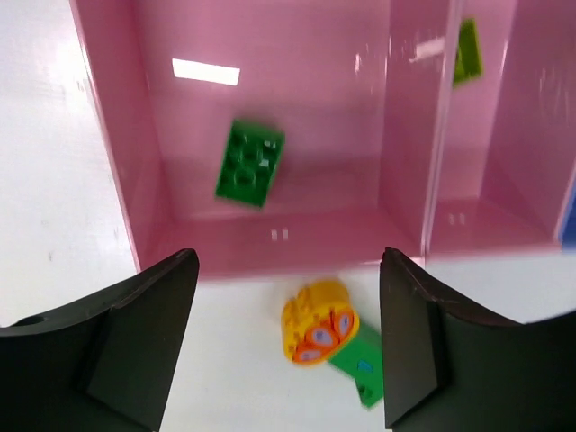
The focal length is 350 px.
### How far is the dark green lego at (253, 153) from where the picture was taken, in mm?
about 194 millimetres

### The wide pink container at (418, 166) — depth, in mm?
about 179 millimetres

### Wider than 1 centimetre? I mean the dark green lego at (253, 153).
yes

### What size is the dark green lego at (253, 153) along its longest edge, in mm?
about 44 millimetres

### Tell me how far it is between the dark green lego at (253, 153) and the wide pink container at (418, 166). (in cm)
about 8.7 centimetres

